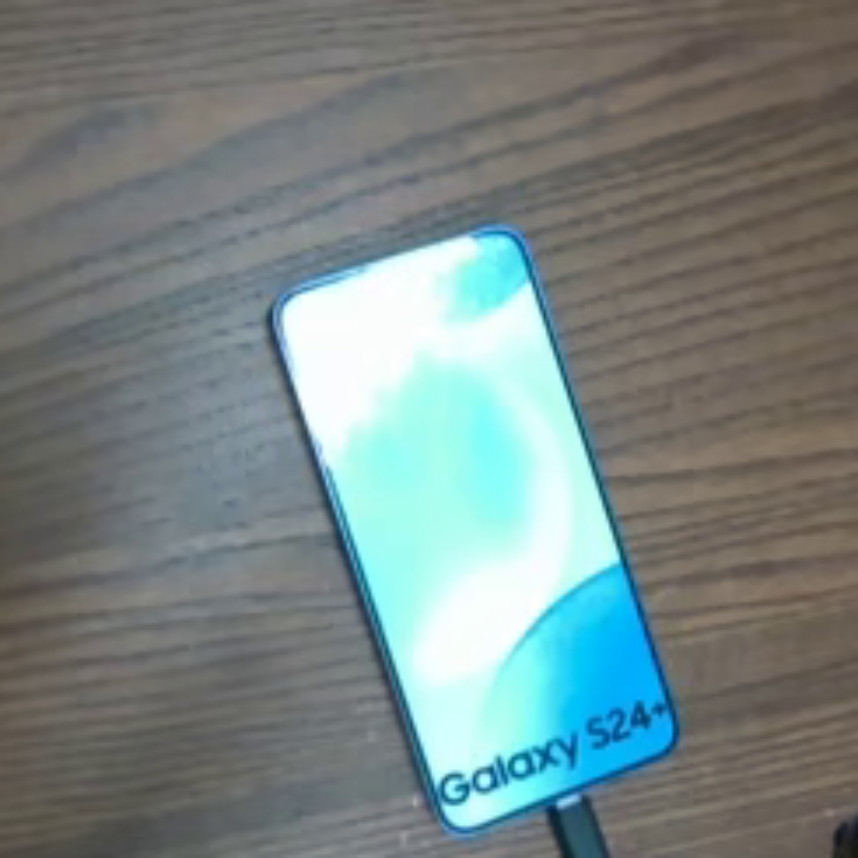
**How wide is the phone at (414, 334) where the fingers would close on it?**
Around 7.5 cm

